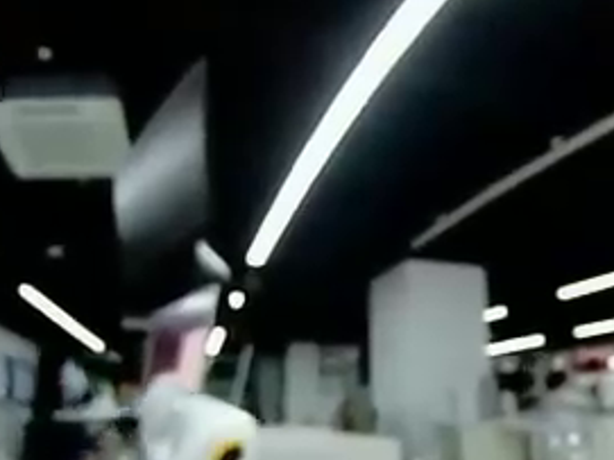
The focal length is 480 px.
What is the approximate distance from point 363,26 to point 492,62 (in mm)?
842

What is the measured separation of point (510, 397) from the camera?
4.050 m

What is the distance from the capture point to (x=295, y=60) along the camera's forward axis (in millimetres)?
2758

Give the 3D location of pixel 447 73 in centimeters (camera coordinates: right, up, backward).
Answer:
(81.7, 102.7, -287.1)

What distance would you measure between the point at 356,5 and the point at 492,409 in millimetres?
3661

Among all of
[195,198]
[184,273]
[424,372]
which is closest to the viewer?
[195,198]

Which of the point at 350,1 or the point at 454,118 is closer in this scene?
the point at 350,1

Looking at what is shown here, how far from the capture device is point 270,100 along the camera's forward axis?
10.212ft

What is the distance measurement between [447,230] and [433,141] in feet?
5.102

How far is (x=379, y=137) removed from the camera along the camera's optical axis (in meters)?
3.614

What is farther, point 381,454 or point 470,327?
point 470,327

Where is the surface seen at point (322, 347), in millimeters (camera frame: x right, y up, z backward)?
(172, -1354, -5461)

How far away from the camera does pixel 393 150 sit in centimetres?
375.2

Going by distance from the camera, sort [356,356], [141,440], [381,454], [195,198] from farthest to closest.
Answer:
[356,356] → [381,454] → [195,198] → [141,440]

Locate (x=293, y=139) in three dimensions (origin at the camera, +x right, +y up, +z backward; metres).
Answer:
(-0.118, 0.660, -3.476)

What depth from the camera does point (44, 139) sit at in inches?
108.58

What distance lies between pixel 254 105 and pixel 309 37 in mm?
706

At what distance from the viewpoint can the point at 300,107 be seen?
3161 millimetres

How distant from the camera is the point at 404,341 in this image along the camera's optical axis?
465.9cm

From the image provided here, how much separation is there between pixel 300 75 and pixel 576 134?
1.852m

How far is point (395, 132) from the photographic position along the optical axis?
3.527m

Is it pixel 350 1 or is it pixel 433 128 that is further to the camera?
pixel 433 128

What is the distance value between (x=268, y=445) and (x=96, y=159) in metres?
2.189
